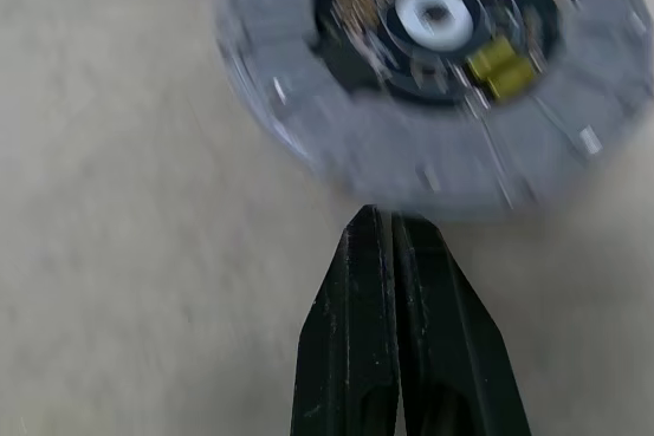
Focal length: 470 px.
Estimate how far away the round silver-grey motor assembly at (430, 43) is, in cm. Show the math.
True size: about 9.4 cm
Endpoints: (219, 43), (652, 43)
Apparent size = 652 - 219 = 433 px
Depth = focal length * true size / apparent size = 470 * 9.4 / 433 = 10.2 cm
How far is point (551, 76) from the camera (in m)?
0.092
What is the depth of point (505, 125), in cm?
8.7
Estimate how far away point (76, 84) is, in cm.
12.3
